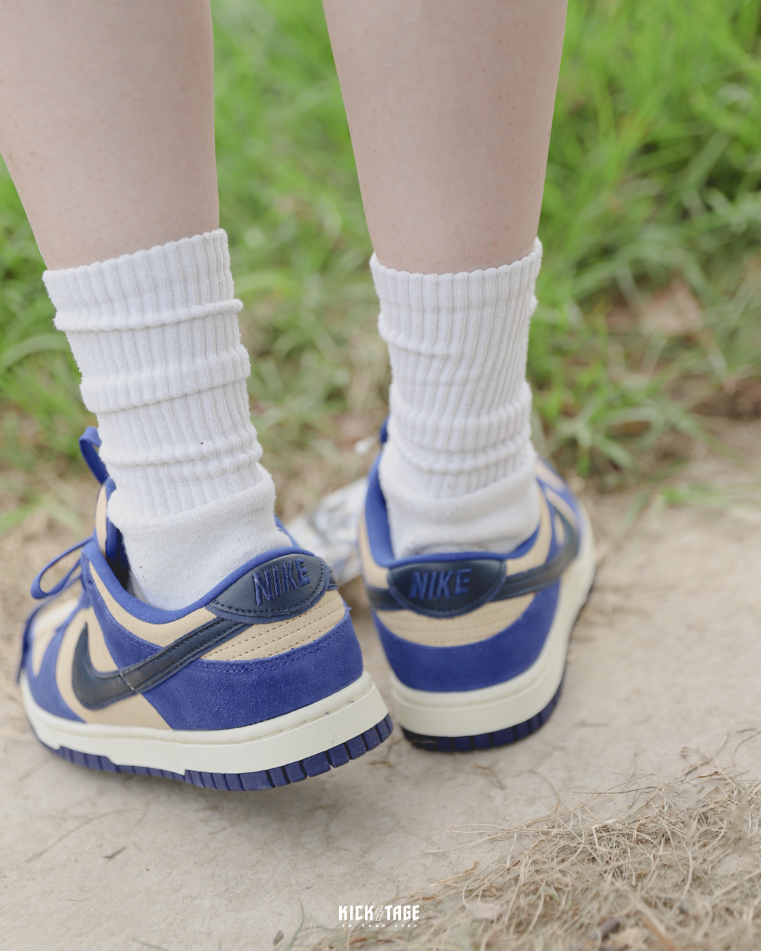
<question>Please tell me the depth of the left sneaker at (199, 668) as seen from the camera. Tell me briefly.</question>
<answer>Looks like 55.5 centimetres.</answer>
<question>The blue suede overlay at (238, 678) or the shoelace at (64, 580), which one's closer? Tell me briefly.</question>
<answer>The blue suede overlay is the nearer one.</answer>
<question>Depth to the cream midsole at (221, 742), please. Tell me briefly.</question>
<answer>It's about 56.1 centimetres away.</answer>
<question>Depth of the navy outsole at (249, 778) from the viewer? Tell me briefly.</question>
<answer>The camera is 55.9 centimetres from the navy outsole at (249, 778).</answer>
